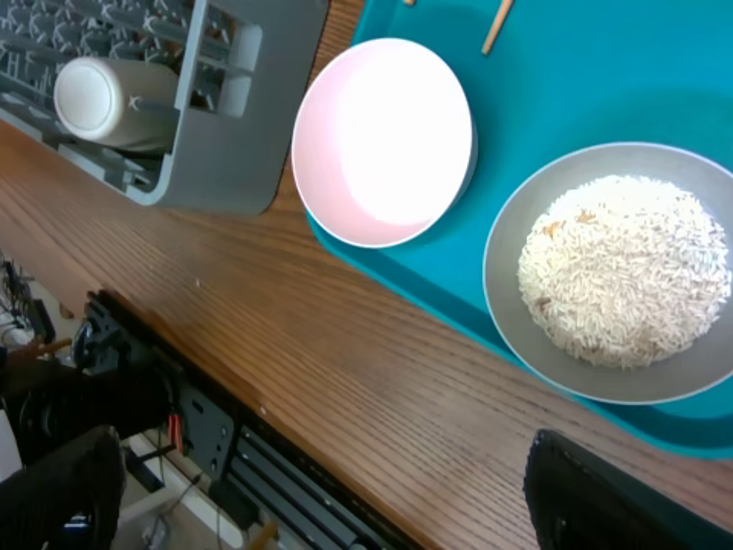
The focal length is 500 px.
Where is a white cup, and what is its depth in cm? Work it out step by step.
Location: (101, 84)
Opposite edges: (112, 145), (118, 60)
Apparent span = √((118 - 112)² + (145 - 60)²) = 85 px
Real span ≈ 6.0 cm
Distance from the camera = focal length × real span / apparent span = 500 × 6.0 / 85 = 35.3 cm
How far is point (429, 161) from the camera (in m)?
0.30
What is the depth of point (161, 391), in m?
0.45
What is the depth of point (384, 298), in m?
0.35
